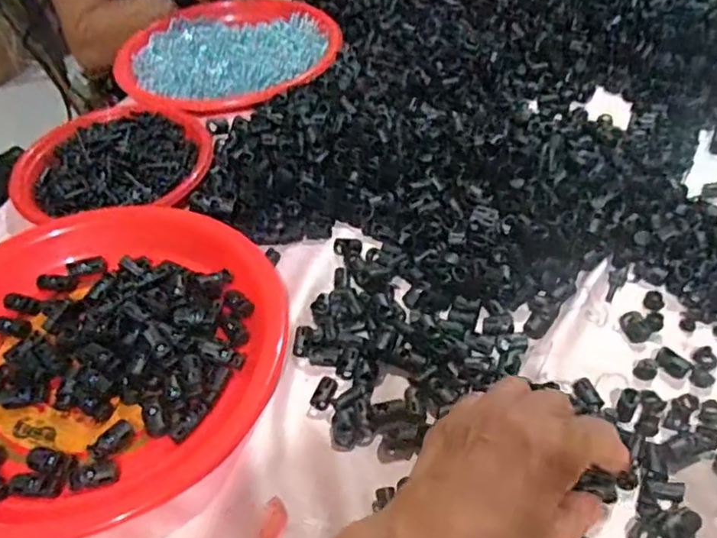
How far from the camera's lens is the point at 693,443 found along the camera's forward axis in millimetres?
321

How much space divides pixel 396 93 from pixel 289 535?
15.23 inches

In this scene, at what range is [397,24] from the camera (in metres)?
0.62

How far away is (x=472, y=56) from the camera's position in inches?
22.98

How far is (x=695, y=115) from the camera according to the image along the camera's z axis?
1.705 feet

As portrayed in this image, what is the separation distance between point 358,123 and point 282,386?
23.3cm

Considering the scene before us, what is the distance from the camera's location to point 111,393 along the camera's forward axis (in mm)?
368

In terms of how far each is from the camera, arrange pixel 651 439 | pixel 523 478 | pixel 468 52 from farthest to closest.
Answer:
pixel 468 52 > pixel 651 439 > pixel 523 478

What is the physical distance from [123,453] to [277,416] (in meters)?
0.09

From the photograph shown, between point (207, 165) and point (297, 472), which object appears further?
point (207, 165)

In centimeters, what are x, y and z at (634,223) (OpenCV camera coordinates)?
(19.4, -3.0, 42.5)

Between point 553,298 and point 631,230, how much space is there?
8.0 cm

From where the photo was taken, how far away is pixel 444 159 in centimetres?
48.1

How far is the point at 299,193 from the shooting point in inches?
18.75

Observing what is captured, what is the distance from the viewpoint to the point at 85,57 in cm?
82.6

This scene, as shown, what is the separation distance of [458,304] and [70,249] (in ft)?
0.94

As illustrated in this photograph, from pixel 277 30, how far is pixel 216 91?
10.8cm

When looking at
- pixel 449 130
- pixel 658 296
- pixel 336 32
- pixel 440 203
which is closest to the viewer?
pixel 658 296

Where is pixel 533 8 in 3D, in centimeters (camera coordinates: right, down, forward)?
(16.8, -24.5, 61.4)

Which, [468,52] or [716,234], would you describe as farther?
[468,52]

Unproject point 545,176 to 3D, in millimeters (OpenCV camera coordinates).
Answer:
(137, -65, 451)

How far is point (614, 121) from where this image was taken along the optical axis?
53.8 cm

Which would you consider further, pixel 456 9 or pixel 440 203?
pixel 456 9
